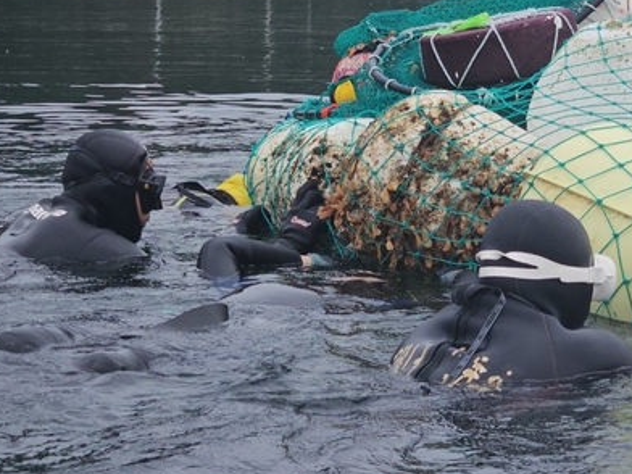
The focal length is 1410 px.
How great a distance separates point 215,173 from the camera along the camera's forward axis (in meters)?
12.9

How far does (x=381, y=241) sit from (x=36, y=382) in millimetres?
3290

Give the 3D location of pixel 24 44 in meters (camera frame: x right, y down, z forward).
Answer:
(-6.17, -4.09, 29.89)

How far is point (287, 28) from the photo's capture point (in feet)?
123

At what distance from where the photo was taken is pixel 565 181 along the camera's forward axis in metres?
7.45

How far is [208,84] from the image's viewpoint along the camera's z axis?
73.7ft

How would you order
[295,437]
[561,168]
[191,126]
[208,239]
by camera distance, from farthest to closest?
[191,126]
[208,239]
[561,168]
[295,437]

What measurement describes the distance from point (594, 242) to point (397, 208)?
5.67 ft

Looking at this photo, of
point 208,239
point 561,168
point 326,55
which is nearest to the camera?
point 561,168

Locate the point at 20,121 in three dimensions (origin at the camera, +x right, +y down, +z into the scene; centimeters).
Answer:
(-355, -139, 1693)

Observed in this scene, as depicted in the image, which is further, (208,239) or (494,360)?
(208,239)

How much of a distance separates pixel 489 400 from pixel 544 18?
16.0ft

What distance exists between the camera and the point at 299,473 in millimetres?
5116

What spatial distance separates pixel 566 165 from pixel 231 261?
6.74 ft

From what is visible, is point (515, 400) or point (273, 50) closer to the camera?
point (515, 400)

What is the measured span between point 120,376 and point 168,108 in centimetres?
1277

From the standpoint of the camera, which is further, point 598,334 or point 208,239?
point 208,239

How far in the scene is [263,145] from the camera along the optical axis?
10.6 metres

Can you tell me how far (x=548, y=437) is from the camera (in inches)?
214

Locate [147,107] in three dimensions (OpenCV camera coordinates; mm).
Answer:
(-2240, -1726, 18776)

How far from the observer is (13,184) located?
11908 millimetres

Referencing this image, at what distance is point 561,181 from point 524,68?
8.90 feet

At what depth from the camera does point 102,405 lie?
5.77 m
